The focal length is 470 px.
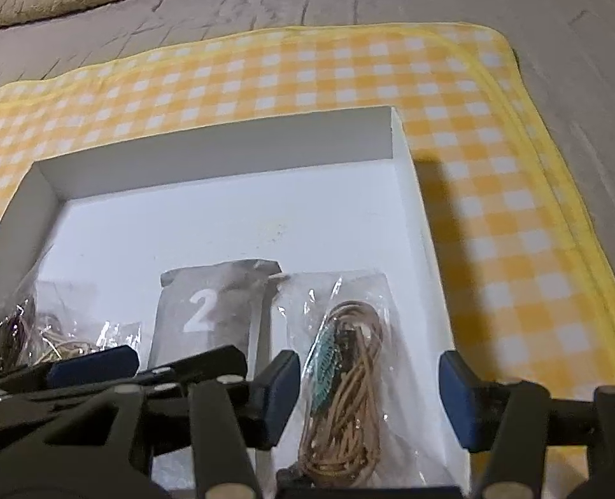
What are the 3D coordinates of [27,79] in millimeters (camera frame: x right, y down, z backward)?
(-449, -258, -615)

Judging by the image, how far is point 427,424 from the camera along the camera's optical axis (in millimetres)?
235

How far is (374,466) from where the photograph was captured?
8.15 inches

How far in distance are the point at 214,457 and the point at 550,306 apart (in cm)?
25.7

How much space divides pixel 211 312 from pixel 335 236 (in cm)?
10.5

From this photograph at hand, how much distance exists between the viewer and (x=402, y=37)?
1.590ft

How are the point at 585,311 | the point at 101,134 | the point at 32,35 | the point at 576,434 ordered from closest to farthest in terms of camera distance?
the point at 576,434 < the point at 585,311 < the point at 101,134 < the point at 32,35

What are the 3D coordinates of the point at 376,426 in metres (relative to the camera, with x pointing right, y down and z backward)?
(0.032, 0.088, -0.222)

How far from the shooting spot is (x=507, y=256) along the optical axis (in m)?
0.295

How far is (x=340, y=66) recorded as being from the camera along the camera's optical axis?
0.470 m

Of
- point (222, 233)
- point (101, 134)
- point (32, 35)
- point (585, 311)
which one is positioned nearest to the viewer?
point (585, 311)

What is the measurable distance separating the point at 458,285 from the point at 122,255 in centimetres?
24.8

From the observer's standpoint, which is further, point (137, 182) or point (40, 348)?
point (137, 182)

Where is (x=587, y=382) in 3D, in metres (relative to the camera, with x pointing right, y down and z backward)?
(0.157, 0.078, -0.228)

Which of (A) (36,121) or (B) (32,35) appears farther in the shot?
(B) (32,35)

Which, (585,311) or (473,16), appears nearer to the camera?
(585,311)

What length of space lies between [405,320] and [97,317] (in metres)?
0.215

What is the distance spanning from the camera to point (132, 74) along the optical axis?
0.537 m

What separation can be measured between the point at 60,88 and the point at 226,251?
428 millimetres

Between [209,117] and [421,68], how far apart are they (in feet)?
0.721

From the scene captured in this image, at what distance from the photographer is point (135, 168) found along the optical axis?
38.1cm

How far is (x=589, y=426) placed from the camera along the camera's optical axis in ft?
0.247

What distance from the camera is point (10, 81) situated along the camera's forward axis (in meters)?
0.623
